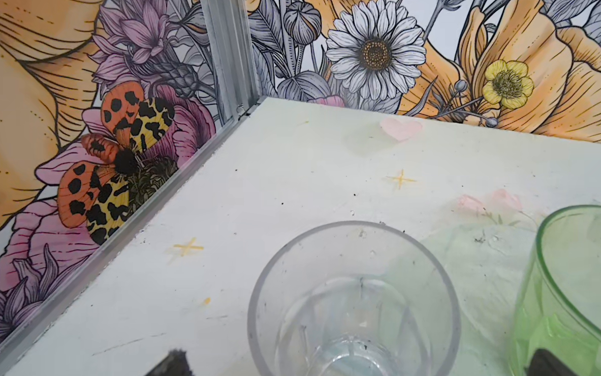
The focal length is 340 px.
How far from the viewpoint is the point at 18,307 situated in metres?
0.31

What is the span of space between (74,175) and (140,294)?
0.13 m

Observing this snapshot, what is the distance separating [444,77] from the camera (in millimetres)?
407

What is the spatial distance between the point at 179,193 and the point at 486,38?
0.36 m

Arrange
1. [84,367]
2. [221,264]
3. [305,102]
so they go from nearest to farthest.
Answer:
1. [84,367]
2. [221,264]
3. [305,102]

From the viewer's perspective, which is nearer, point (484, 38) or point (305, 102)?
point (484, 38)

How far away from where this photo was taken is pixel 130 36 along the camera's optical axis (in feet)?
1.17

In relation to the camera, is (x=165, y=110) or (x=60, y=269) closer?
(x=60, y=269)

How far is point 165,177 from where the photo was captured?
1.419 ft

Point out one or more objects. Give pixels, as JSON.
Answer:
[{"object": "clear glass", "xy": [355, 332]}]

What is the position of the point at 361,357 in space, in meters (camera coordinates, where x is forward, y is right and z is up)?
(0.207, 0.038, -0.096)

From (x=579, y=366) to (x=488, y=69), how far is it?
34.5 cm

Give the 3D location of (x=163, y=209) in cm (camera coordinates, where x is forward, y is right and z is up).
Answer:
(32.7, -11.5, -1.7)

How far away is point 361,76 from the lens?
45.2 cm

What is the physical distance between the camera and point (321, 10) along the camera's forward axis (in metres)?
0.42

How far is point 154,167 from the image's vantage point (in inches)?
16.34

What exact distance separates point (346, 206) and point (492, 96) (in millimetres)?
249

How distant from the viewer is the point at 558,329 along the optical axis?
0.13 metres
